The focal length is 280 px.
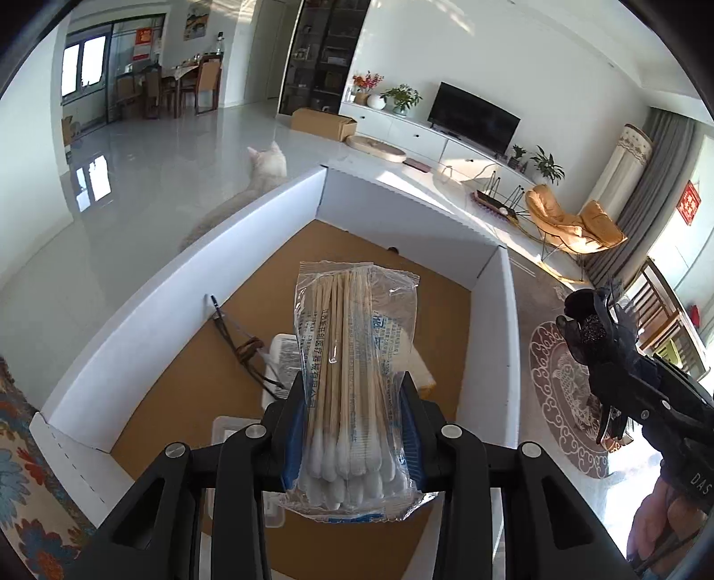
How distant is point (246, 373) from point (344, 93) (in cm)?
321.6

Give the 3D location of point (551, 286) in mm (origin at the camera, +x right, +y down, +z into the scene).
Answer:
(484, -54, 532)

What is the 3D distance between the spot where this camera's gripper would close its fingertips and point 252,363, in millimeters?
144

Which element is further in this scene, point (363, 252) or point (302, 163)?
point (302, 163)

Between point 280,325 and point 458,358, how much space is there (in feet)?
0.68

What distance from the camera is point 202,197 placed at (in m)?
1.47

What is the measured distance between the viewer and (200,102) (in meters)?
2.75

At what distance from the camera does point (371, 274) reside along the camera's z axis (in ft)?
0.50

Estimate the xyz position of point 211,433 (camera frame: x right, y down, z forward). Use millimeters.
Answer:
(-115, 103, 191)

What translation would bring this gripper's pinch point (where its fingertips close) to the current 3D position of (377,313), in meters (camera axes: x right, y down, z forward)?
(0.014, -0.033, 0.003)

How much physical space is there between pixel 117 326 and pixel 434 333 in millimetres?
321

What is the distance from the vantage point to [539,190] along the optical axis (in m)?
1.73

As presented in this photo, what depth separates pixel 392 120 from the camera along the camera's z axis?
93.14 inches

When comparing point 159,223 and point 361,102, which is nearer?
point 159,223

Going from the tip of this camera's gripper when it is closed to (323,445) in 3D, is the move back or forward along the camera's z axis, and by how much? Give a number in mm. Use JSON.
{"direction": "back", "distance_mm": 38}

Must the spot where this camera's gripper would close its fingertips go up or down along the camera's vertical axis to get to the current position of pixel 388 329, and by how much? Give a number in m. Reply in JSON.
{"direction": "up", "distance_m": 0.025}

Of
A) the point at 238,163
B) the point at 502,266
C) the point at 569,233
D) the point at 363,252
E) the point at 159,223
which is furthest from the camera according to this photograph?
the point at 238,163

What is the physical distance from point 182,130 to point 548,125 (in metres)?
4.07

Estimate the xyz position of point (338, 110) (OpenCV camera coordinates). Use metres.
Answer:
(-0.134, -2.254, 2.529)

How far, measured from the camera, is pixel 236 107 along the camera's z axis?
3.15 metres

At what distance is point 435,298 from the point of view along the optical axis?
364 millimetres

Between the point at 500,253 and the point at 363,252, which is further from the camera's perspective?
the point at 363,252

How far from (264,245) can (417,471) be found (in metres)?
0.29

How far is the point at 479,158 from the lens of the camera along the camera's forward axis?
2.27 meters

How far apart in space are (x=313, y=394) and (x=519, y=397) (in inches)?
6.96

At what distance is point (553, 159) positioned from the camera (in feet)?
6.55

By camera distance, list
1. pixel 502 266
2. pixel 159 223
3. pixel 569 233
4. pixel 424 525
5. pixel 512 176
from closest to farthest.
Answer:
1. pixel 424 525
2. pixel 502 266
3. pixel 159 223
4. pixel 569 233
5. pixel 512 176
